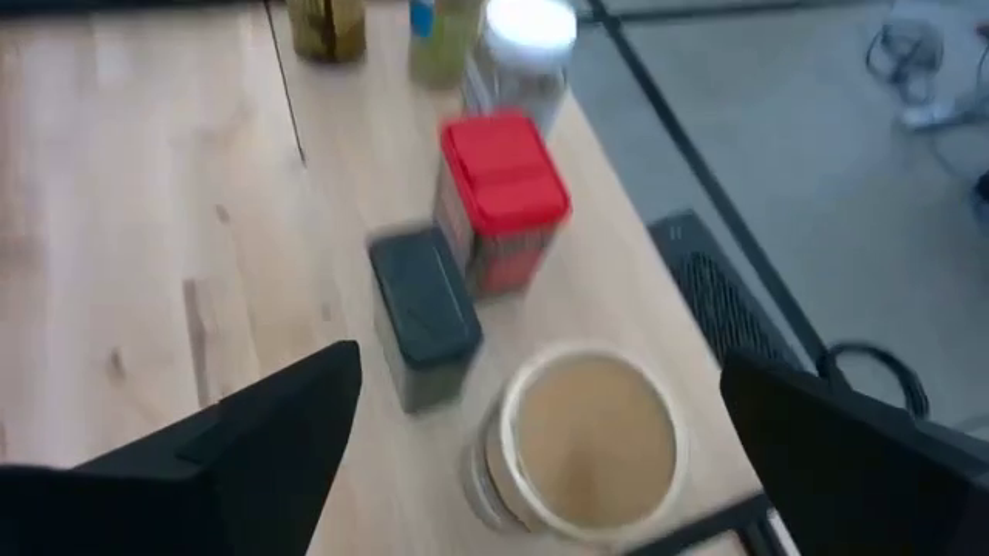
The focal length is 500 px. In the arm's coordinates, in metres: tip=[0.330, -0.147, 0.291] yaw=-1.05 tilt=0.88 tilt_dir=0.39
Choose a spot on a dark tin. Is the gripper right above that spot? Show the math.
Dark tin: pixel (425, 315)
Spot straight below the gripper: (508, 416)
Offset right in the image: about -0.026 m
Offset up in the image: about 0.041 m
Image right, in the arm's axes = (cos(yaw), sin(yaw)) = (cos(-1.05), sin(-1.05)) = (0.498, -0.867)
Image up, in the arm's axes = (-sin(yaw), cos(yaw)) = (0.867, 0.498)
Move = offset right * image right + offset up * image up = -0.026 * (0.498, -0.867) + 0.041 * (0.867, 0.498) = (0.023, 0.043) m
New position = tip + move = (0.330, -0.147) + (0.023, 0.043) = (0.353, -0.104) m
Length of the move = sqrt(0.023^2 + 0.043^2) = 0.049 m
Lined up (within 0.02 m)? 0.049 >= 0.02, so no
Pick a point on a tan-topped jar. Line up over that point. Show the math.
Tan-topped jar: pixel (586, 440)
Spot straight below the gripper: (508, 416)
Offset right in the image: about 0.024 m
Offset up in the image: about -0.006 m
Image right, in the arm's axes = (cos(yaw), sin(yaw)) = (cos(-1.05), sin(-1.05)) = (0.498, -0.867)
Image up, in the arm's axes = (-sin(yaw), cos(yaw)) = (0.867, 0.498)
Move = offset right * image right + offset up * image up = 0.024 * (0.498, -0.867) + (-0.006) * (0.867, 0.498) = (0.007, -0.024) m
New position = tip + move = (0.330, -0.147) + (0.007, -0.024) = (0.337, -0.171) m
Length of the move = sqrt(0.007^2 + (-0.024)^2) = 0.025 m
Lined up before the move (within 0.02 m)? 0.025 >= 0.02, so no
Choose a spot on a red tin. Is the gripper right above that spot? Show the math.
Red tin: pixel (502, 195)
Spot straight below the gripper: (508, 416)
Offset right in the image: about 0.003 m
Offset up in the image: about 0.102 m
Image right, in the arm's axes = (cos(yaw), sin(yaw)) = (cos(-1.05), sin(-1.05)) = (0.498, -0.867)
Image up, in the arm's axes = (-sin(yaw), cos(yaw)) = (0.867, 0.498)
Move = offset right * image right + offset up * image up = 0.003 * (0.498, -0.867) + 0.102 * (0.867, 0.498) = (0.090, 0.048) m
New position = tip + move = (0.330, -0.147) + (0.090, 0.048) = (0.420, -0.099) m
Length of the move = sqrt(0.090^2 + 0.048^2) = 0.102 m
Lined up (within 0.02 m)? 0.102 >= 0.02, so no
